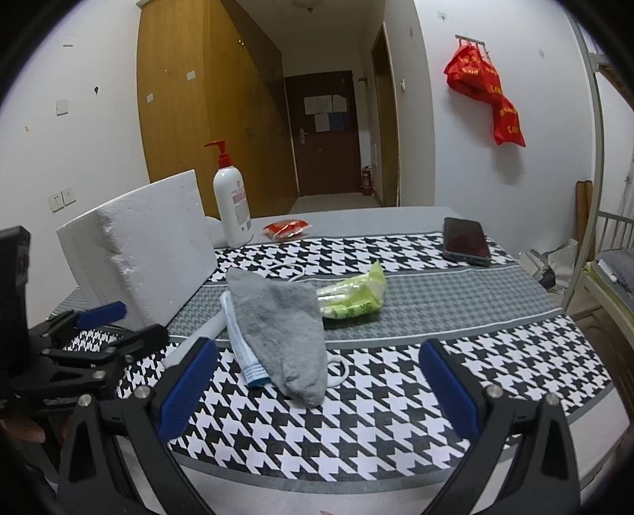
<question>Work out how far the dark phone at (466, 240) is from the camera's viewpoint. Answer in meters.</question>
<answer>I'd estimate 0.335 meters.</answer>
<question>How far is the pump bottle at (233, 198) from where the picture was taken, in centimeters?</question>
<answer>Depth: 39.0 centimeters.</answer>
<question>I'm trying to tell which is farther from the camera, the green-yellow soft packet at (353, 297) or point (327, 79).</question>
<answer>Probably point (327, 79).</answer>
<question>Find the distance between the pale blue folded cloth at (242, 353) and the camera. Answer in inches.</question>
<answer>Somewhere near 7.2 inches.</answer>
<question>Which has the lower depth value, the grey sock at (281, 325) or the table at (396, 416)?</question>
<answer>The table.</answer>
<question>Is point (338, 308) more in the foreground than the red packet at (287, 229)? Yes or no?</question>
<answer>Yes.</answer>
